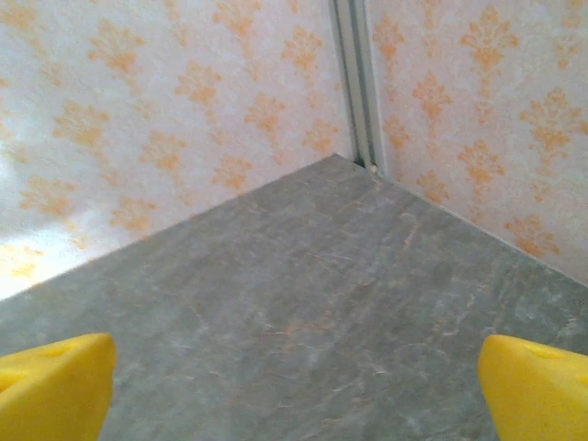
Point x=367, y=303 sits 30.6 cm from the camera.
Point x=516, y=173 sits 34.9 cm from the camera.
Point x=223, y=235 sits 44.5 cm from the camera.
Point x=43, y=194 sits 41.8 cm from the camera.
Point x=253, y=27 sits 43.8 cm from the camera.
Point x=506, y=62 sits 31.0 cm from the camera.
